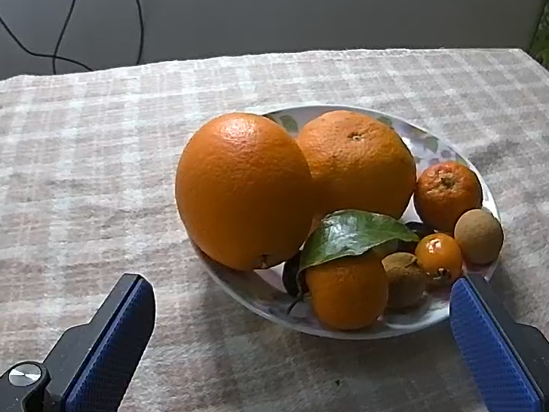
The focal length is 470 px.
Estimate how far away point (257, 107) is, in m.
0.373
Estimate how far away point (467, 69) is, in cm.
46.7
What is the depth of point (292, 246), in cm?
20.1
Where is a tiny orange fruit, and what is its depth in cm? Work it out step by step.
Location: (447, 187)
Endpoints: (419, 217), (471, 170)
Size in pixels = sqrt((471 - 419)^2 + (217 - 170)^2) = 70 px
Real size: about 3.9 cm
Depth = focal length * real size / size in pixels = 470 * 3.9 / 70 = 26.2 cm
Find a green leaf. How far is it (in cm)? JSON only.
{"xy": [347, 232], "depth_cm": 19.4}
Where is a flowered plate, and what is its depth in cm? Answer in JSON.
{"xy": [259, 289], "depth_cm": 21.4}
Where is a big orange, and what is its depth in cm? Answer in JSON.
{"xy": [242, 190], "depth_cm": 18.8}
